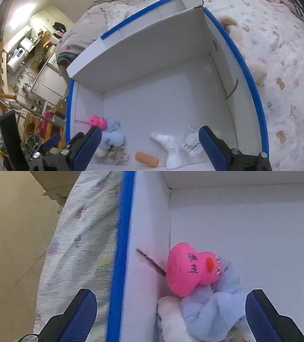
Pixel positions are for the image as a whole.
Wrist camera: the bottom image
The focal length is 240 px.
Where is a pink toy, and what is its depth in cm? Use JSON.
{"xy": [193, 270], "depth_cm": 18.5}
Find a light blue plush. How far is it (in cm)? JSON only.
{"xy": [212, 309], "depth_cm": 17.8}
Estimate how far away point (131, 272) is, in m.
0.158
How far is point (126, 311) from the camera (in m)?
0.145
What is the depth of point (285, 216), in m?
0.246
